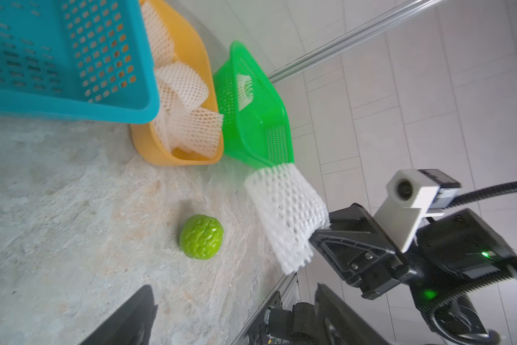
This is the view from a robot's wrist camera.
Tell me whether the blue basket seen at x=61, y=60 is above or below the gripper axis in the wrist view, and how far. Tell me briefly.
Shift 10.5 centimeters up to line up.
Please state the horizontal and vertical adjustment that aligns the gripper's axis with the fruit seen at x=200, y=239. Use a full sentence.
It's 5.4 centimeters to the left and 12.1 centimeters down in the gripper's frame.
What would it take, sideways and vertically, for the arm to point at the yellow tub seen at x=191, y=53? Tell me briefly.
Shift 8.8 centimeters to the left and 12.7 centimeters up.
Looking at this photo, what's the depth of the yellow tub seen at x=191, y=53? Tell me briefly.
It's 37.7 centimeters away.
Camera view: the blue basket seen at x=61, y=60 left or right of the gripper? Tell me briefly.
Left for the blue basket seen at x=61, y=60.
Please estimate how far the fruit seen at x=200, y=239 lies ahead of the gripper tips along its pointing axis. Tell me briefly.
Still 16.5 centimeters.
